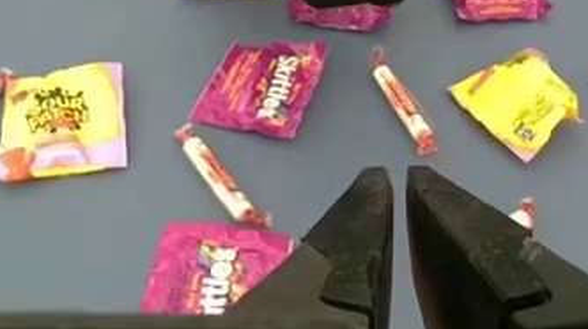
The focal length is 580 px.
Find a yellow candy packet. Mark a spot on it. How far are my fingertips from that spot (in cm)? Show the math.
Where the fingertips would meet: pixel (395, 203), depth ≈ 11.0 cm
Yellow candy packet: pixel (518, 98), depth ≈ 38.1 cm
Ahead = object depth − fingertip depth = 38.1 − 11.0 = 27.1 cm
Right of the fingertips ≈ 10.6 cm
Down from the fingertips ≈ -2.2 cm
Straight-line distance = √(ahead² + right² + down²) = √(27.1² + 10.6² + (-2.2)²) = 29.2 cm
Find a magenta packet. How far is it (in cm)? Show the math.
Position in the image: (257, 94)
Edge pixels: (214, 74), (311, 93)
Span in the image = √((311 − 214)² + (93 − 74)²) = 99 px
Actual span ≈ 7.1 cm
Depth = focal length × actual span / span in the image = 580 × 7.1 / 99 = 41.6 cm
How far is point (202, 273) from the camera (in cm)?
30.4
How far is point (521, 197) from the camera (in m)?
0.351
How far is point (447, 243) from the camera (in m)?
0.080
